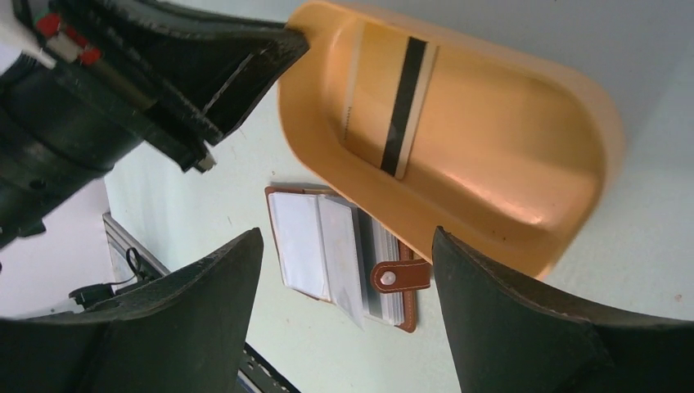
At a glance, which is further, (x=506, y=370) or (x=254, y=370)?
(x=254, y=370)

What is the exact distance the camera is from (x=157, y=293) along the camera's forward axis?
8.0 centimetres

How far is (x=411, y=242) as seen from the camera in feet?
0.65

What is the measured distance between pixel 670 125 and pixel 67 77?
0.797 feet

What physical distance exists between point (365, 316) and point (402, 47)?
0.610 feet

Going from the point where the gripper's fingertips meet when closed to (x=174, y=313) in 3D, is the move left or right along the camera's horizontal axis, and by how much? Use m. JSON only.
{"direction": "left", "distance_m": 0.035}

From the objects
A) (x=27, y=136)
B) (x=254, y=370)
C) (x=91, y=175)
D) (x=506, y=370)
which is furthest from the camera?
(x=254, y=370)

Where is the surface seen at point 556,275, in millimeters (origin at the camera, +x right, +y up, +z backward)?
(110, -42, -187)

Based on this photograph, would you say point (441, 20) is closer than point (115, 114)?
No

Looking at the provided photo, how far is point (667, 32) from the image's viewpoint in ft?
0.46

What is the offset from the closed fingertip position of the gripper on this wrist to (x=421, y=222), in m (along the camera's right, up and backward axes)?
(0.044, 0.002, -0.060)

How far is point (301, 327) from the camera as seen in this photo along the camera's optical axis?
1.195ft

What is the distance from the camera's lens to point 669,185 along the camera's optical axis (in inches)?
5.84

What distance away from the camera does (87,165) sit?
0.17m

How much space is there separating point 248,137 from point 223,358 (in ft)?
0.91

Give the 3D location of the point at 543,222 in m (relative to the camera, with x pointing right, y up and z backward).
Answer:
(0.096, -0.013, -0.174)

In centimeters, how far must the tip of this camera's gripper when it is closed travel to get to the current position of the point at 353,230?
9.5

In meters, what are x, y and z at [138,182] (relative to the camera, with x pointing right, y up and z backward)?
(-0.360, 0.025, -0.597)

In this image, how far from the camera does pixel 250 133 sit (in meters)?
0.34

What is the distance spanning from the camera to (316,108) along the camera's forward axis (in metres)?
0.25

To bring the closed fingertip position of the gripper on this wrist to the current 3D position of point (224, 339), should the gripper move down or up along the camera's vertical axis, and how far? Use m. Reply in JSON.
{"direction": "down", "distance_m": 0.025}

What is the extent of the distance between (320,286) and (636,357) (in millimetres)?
278

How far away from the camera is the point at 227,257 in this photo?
107 millimetres

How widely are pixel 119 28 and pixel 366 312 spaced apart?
0.722ft

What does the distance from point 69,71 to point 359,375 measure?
0.994 ft

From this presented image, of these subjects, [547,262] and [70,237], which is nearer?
[547,262]

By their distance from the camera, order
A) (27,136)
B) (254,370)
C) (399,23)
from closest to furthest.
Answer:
(27,136) → (399,23) → (254,370)
